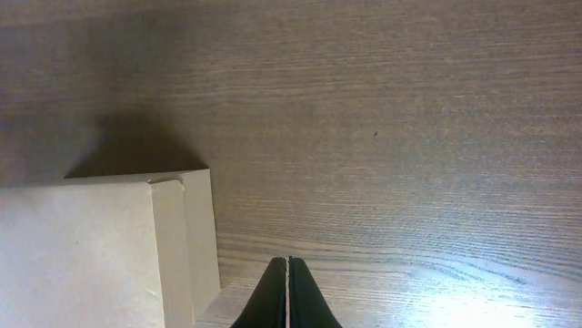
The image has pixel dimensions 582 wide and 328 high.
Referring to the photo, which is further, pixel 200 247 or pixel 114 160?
pixel 114 160

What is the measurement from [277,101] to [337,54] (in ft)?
0.240

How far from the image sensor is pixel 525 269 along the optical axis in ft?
0.862

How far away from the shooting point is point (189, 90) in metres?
0.312

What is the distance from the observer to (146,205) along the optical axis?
8.35 inches

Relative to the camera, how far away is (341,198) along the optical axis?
289mm

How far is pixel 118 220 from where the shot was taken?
21.8cm

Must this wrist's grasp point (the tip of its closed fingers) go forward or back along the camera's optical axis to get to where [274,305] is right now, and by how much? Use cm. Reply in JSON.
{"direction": "back", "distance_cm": 3.1}

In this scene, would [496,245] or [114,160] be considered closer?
[496,245]

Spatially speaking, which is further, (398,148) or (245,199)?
(245,199)

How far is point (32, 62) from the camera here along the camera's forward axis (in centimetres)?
34.7

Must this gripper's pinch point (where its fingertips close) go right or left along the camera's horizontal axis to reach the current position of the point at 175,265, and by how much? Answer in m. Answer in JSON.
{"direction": "left", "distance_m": 0.090}

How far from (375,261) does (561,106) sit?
210mm

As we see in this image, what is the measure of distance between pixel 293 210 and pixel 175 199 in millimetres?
115

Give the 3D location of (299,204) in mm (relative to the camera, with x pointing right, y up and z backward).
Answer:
(11, -42, -298)

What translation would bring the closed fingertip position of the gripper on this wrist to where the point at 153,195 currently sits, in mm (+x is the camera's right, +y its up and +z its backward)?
(-98, 11, -118)

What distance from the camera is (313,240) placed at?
297 mm

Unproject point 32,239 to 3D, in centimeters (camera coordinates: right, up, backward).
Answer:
(-20.7, -6.1, -23.6)

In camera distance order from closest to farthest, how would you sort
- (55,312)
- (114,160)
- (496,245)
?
1. (55,312)
2. (496,245)
3. (114,160)

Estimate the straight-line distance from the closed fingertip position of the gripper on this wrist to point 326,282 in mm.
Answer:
223

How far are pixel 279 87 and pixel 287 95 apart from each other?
0.44 inches

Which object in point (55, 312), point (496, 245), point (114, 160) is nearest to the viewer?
point (55, 312)

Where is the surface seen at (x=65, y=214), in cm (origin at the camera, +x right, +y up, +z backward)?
(-17.4, -4.0, -22.8)

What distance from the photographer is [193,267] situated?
0.856ft

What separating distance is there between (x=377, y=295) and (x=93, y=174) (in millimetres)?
340

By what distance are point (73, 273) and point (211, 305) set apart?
0.143 m

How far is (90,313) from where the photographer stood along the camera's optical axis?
0.768 feet
